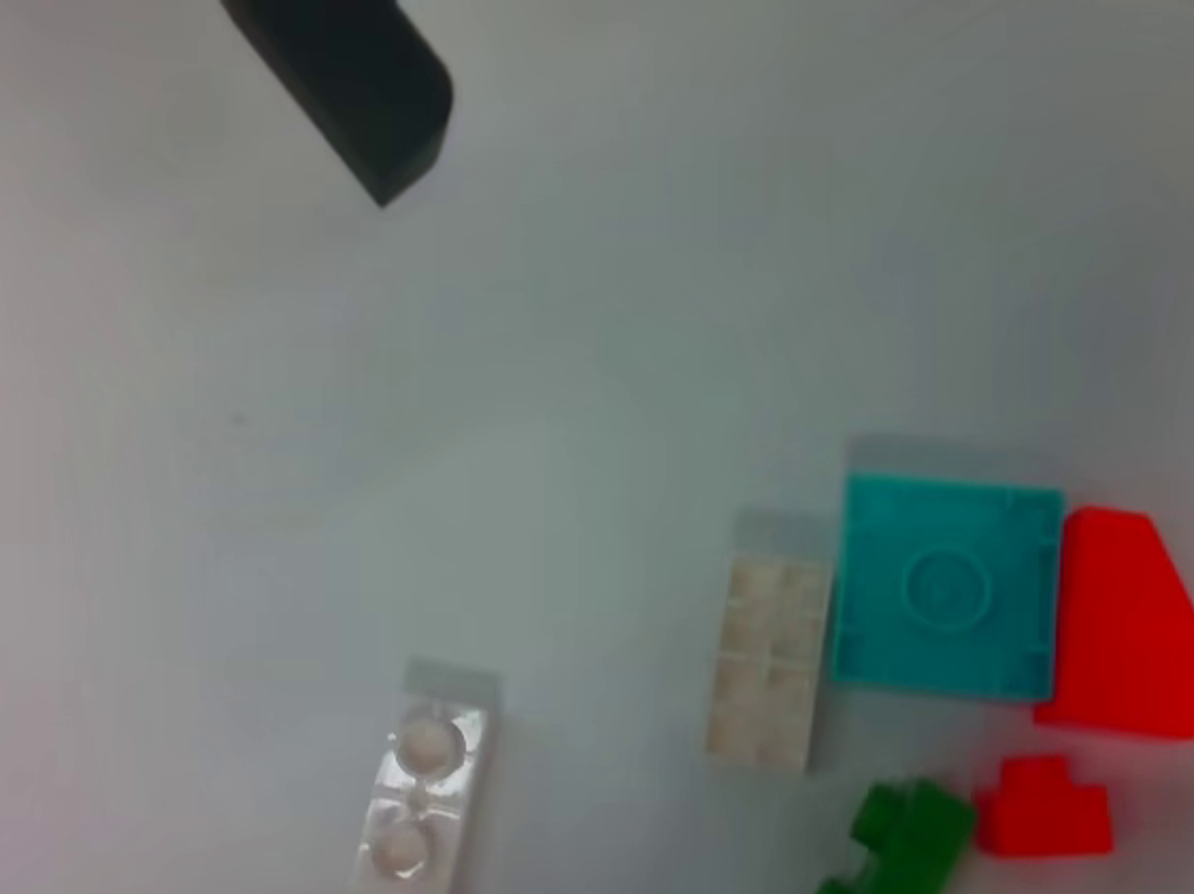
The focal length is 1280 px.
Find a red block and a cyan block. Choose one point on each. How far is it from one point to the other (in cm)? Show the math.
Red block: at (1133, 671), depth ≈ 18.0 cm
Cyan block: at (948, 580), depth ≈ 18.9 cm
Gap across the image ≈ 2.6 cm
Depth gap = 18.9 − 18.0 = 0.9 cm
Straight-line distance = √(gap across the image² + depth gap²) = √(2.6² + 0.9²) = 2.8 cm
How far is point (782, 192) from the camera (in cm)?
21.1
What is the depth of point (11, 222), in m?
0.223
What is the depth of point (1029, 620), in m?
0.186
